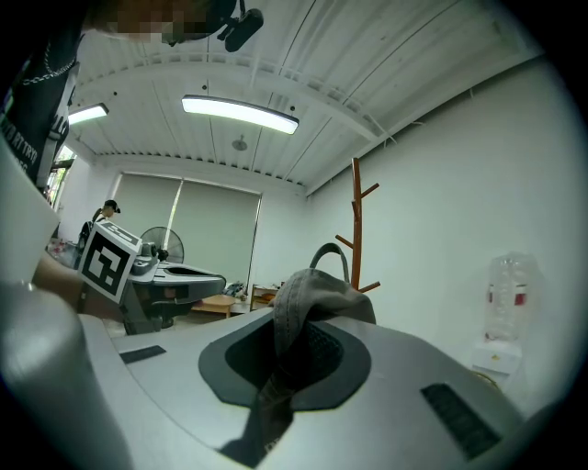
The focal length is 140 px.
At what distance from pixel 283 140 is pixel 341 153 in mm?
892

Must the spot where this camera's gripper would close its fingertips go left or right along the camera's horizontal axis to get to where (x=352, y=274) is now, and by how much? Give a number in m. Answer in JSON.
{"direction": "right", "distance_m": 0.228}

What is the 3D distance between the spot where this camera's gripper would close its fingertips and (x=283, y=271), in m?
2.729

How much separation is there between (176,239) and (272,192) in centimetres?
198.4

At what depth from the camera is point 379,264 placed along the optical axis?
1299 mm

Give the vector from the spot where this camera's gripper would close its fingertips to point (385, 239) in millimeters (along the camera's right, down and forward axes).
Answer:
(965, -24, 1186)

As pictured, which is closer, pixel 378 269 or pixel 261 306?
pixel 378 269

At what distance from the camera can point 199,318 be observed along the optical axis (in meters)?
1.792

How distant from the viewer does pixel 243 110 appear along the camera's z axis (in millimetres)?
978

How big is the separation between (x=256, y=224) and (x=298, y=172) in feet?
4.313

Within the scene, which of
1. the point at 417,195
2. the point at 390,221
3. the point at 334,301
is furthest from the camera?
the point at 390,221

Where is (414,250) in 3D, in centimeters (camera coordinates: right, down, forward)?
(106.3, 12.1, 98.6)

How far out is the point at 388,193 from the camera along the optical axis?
4.345 feet

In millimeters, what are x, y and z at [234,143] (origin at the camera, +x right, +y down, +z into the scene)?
(-701, -1112, 1412)

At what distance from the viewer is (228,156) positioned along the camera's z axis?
84.00 inches

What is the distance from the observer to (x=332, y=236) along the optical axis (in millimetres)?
2120

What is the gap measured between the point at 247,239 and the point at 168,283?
263.9 cm

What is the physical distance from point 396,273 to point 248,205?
8.815 ft

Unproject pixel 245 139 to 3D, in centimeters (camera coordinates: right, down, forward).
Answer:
(-70.0, -143.7, 174.5)

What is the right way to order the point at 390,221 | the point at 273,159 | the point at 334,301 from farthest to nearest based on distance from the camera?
the point at 273,159 → the point at 390,221 → the point at 334,301

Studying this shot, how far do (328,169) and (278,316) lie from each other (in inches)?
98.23

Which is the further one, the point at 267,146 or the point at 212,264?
the point at 212,264

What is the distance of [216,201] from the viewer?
2495 millimetres

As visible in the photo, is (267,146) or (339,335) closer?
(339,335)

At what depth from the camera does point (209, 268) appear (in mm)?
2319

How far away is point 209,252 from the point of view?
7.707 feet

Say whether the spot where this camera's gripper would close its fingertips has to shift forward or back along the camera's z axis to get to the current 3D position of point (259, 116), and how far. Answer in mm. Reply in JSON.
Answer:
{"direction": "forward", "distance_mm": 944}
